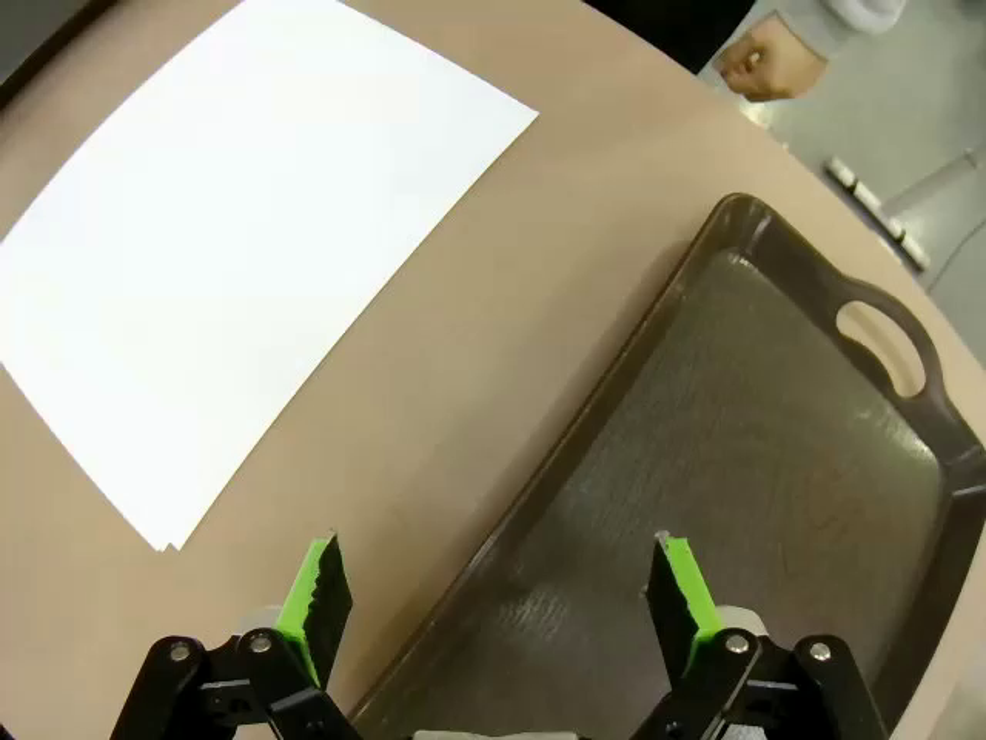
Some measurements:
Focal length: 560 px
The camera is 25.2 cm above the work surface.
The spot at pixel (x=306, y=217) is 0.0 cm above the work surface.
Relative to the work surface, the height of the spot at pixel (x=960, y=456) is 1.7 cm.
